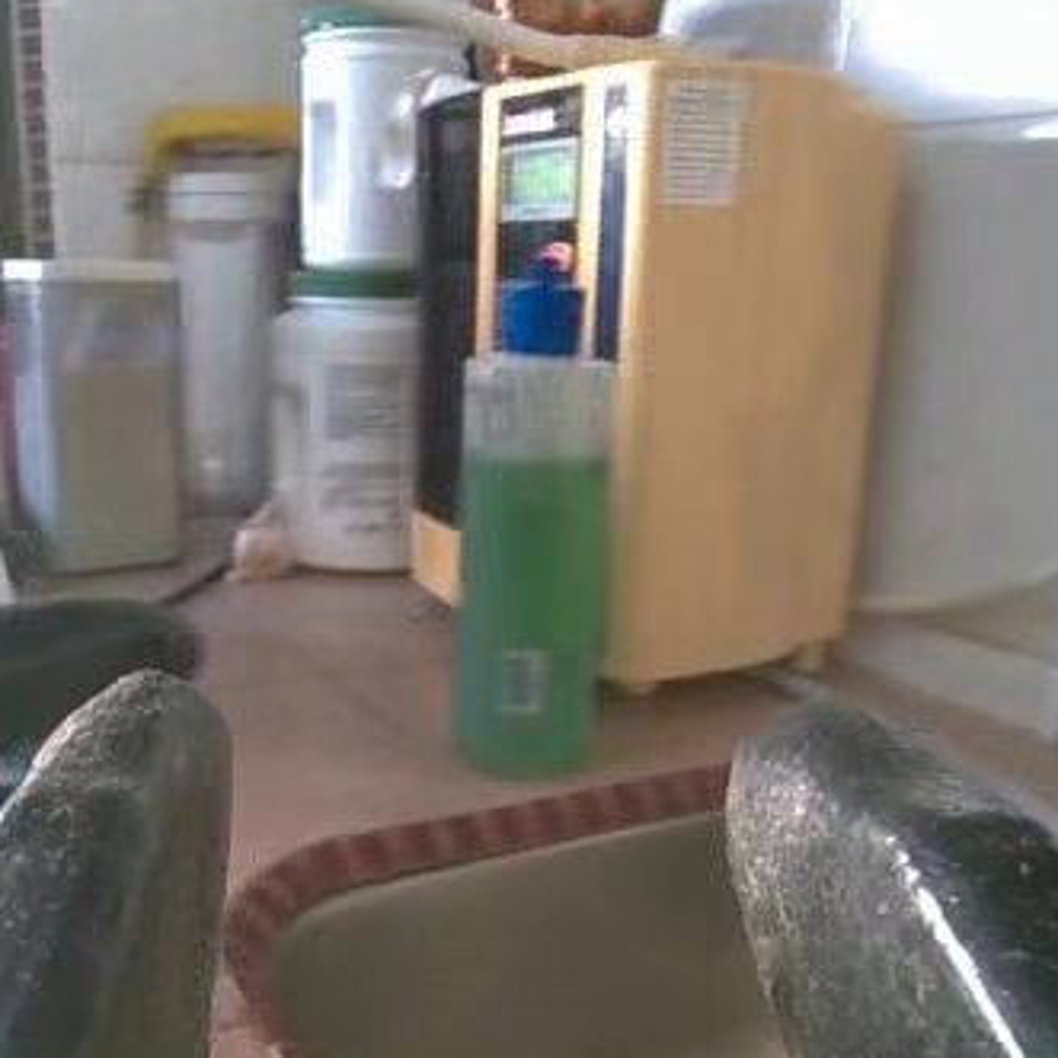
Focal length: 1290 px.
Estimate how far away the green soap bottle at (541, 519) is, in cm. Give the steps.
True size ~ 5.7 cm
Edge pixels: (461, 517), (605, 521)
Apparent size = sqrt((605 - 461)**2 + (521 - 517)**2) = 144 px
Depth = focal length * true size / apparent size = 1290 * 5.7 / 144 = 51.1 cm
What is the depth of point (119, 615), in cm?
27.7
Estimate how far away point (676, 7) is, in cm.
75.9
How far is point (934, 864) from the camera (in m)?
0.070
